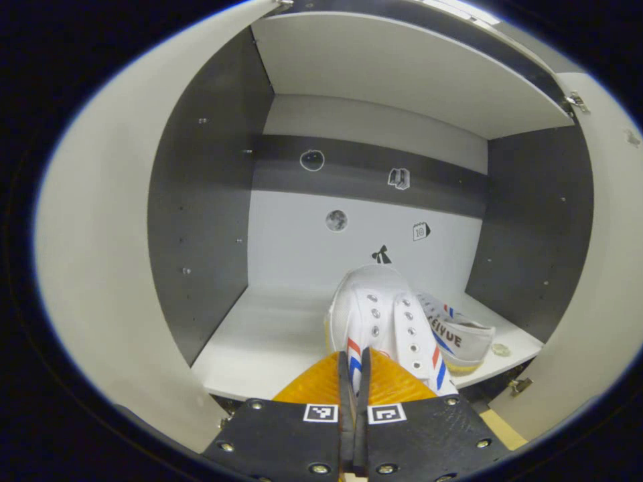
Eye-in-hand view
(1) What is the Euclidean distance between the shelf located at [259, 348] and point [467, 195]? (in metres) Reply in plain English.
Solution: I'd say 0.685 m.
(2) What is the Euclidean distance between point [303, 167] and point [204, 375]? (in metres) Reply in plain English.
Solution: I'd say 0.510 m.
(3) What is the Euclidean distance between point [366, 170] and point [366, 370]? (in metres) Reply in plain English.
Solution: I'd say 0.494 m.
